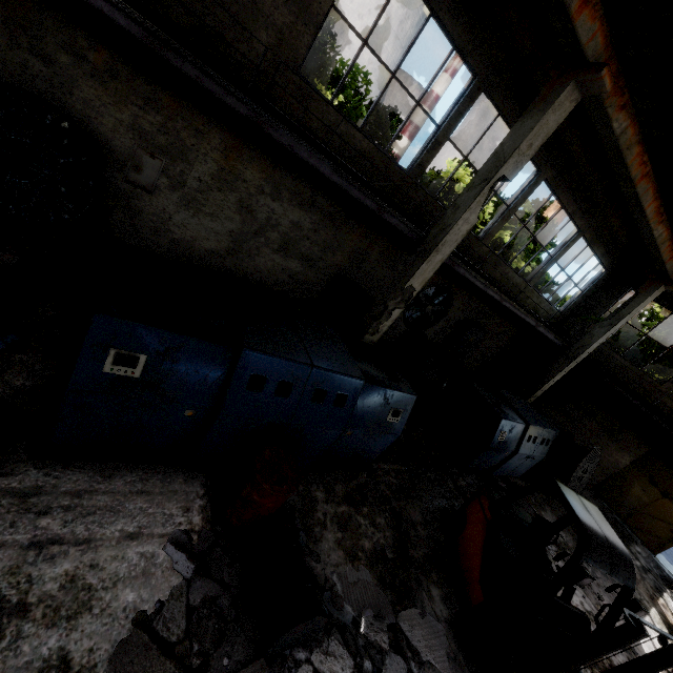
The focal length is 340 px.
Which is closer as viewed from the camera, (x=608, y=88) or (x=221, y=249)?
(x=608, y=88)

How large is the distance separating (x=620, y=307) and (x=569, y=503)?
11.2 meters

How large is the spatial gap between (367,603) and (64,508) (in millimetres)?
3833

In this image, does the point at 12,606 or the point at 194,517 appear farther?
the point at 194,517

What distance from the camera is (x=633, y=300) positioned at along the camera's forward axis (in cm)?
1248

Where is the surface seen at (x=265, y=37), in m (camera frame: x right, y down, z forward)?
(-1.34, -5.67, 6.38)

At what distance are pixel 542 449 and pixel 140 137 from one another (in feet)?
43.1

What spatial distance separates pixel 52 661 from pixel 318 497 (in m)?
3.38

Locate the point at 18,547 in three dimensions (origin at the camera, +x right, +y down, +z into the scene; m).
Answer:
(-2.82, 1.87, 2.99)

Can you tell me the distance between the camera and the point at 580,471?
1058 cm

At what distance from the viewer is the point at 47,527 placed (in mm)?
3205

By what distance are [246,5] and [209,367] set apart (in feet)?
21.7

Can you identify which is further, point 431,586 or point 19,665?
point 431,586

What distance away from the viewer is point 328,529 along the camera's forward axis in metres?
5.06

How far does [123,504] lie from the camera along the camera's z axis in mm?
3725

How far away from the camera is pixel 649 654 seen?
4.07 meters

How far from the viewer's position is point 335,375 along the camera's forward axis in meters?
4.97

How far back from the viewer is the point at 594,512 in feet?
17.6

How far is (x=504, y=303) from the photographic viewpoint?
10.4 m

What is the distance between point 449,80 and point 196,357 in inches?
3921

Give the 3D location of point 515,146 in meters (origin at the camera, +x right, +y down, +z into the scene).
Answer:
(3.40, -3.60, 6.38)

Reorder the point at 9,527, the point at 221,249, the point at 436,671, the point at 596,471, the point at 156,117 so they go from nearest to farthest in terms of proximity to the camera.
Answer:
the point at 9,527, the point at 436,671, the point at 156,117, the point at 221,249, the point at 596,471

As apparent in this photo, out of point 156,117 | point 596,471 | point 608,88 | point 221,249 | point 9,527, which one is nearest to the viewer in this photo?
point 9,527
